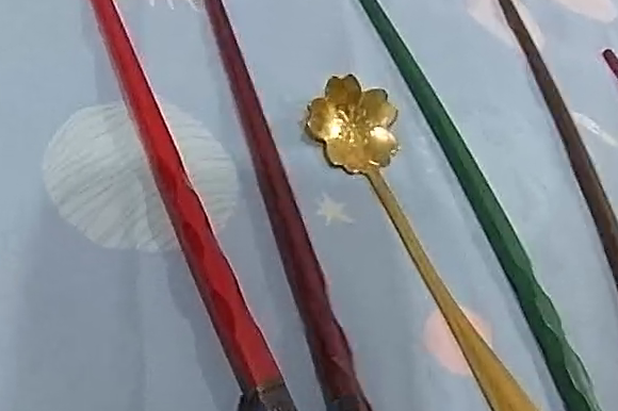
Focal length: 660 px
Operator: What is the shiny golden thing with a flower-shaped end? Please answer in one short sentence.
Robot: It is a spoon with a long handle.
Operator: Does the flower-shaped bowl at [351, 112] fit in 1 centimetre of space side to side? (Y/N)
Robot: N
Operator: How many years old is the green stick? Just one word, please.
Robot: Unknown
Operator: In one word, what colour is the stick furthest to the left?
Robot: Red
Operator: What's the depth to the dark maroon chopstick at [265, 149], in centimetres? Round it. Leave out the unit.
Robot: 17
Operator: What depth would a depth sensor at the camera report for the flower-shaped bowl at [351, 112], in centimetres? Round it. Leave out the unit.
Robot: 17
